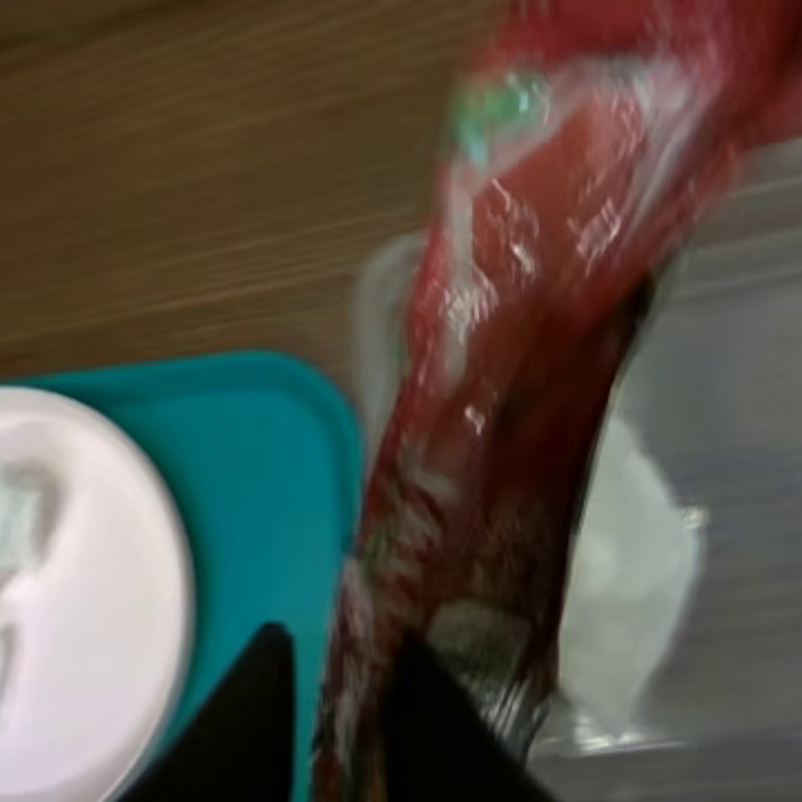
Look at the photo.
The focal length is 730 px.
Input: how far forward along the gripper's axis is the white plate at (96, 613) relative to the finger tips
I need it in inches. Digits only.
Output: 6.5
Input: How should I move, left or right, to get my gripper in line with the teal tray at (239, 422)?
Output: left
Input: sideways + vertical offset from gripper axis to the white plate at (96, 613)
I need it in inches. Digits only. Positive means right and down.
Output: -3.9, 5.4
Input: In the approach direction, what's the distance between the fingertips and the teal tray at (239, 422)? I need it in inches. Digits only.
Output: 8.2
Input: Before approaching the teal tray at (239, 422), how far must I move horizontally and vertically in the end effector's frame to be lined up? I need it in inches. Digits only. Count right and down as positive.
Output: -1.7, 2.7
